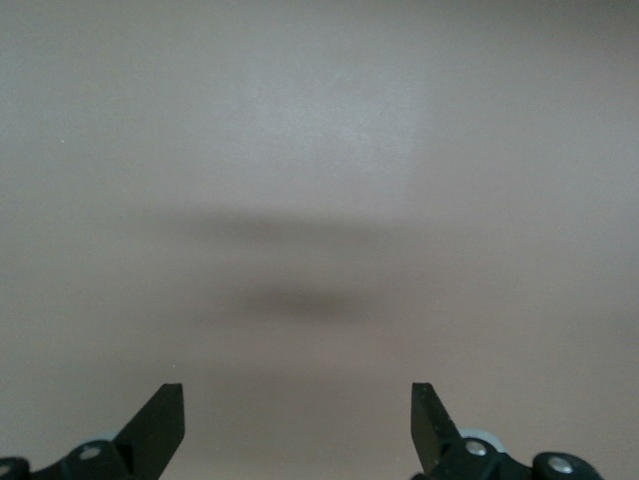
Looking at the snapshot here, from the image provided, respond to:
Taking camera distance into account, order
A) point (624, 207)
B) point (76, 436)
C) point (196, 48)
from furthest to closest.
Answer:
point (76, 436), point (624, 207), point (196, 48)

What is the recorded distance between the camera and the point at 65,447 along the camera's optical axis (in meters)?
0.492

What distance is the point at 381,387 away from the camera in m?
0.488

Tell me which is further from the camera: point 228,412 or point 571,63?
point 228,412

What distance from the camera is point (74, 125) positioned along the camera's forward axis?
41.8 cm

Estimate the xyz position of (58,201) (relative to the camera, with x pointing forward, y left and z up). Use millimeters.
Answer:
(433, 298, 48)

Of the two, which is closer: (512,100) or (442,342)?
(512,100)

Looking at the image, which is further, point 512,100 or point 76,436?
point 76,436

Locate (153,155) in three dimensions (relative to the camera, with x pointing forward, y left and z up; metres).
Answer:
(0.427, 0.188, 0.098)

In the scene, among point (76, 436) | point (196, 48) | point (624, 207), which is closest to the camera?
point (196, 48)

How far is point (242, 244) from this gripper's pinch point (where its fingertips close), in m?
0.303

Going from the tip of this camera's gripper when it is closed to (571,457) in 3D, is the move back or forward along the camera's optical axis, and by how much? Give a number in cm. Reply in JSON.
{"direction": "back", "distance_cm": 6.7}

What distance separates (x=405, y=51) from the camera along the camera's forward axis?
1.357ft

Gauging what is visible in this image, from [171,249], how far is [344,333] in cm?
22.9

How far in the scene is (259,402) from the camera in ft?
1.596

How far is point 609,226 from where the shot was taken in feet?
1.498

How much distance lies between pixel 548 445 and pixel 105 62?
711mm

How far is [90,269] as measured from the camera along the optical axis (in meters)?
0.449

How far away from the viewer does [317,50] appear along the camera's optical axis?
0.411m

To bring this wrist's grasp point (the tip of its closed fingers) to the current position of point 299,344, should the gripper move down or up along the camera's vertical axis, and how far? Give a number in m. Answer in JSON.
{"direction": "down", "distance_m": 0.060}

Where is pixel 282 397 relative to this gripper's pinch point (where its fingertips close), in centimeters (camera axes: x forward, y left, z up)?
(32.2, 4.1, -13.0)

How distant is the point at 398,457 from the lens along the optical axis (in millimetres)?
506

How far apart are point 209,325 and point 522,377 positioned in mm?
400

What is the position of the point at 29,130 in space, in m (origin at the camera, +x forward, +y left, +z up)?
(0.418, 0.319, 0.124)

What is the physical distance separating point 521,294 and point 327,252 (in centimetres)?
24.3

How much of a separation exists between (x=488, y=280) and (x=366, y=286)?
0.148 meters

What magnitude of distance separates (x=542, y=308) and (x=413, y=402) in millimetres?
406
